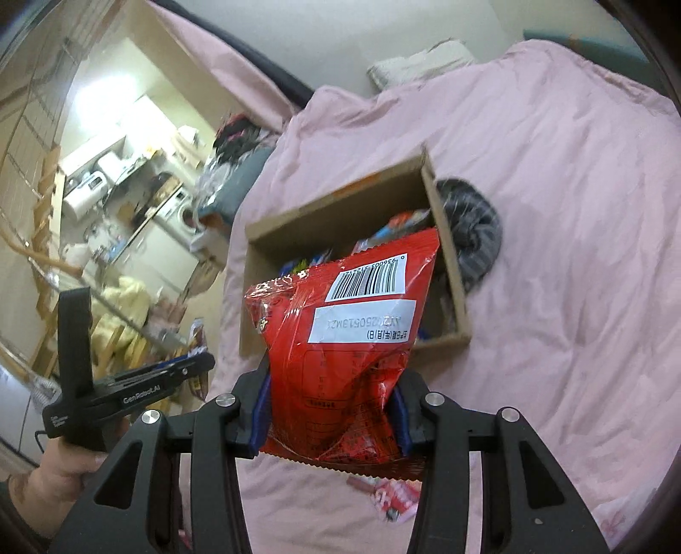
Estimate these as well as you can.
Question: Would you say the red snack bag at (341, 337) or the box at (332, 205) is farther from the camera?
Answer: the box

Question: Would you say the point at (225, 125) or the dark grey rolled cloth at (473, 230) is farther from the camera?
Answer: the point at (225, 125)

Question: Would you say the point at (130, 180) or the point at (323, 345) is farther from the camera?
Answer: the point at (130, 180)

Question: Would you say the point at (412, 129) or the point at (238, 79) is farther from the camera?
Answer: the point at (238, 79)

